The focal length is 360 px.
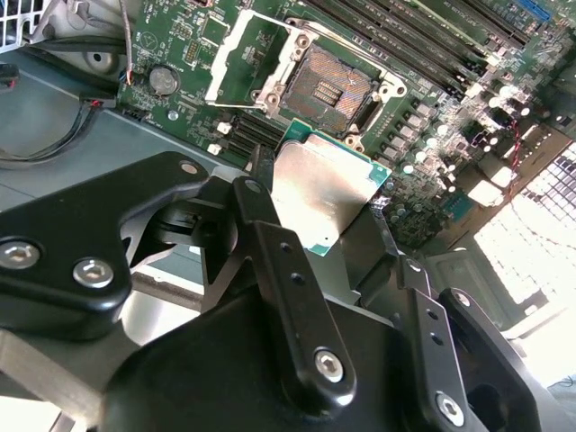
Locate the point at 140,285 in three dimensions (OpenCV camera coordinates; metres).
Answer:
(-0.075, 0.037, 0.182)

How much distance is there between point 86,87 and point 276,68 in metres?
0.156

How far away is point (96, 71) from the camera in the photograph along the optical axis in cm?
28.4

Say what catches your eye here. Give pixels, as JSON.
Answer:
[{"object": "cpu cover", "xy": [225, 58]}]

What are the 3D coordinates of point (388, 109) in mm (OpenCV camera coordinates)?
(79, -82, 277)

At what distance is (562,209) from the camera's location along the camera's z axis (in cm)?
33.9

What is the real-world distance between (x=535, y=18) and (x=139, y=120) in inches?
11.65

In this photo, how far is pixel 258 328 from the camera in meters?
0.070

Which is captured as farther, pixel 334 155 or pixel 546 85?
pixel 546 85

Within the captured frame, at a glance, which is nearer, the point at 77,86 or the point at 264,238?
the point at 264,238

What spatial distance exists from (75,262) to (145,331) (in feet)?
1.116

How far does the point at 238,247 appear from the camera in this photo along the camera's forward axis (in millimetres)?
93

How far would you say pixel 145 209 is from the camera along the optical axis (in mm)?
83

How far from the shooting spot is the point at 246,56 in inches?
10.16

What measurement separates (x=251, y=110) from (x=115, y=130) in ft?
0.339

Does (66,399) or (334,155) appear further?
(334,155)

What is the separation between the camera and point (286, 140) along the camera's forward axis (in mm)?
136

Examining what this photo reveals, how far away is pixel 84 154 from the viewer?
0.229 meters
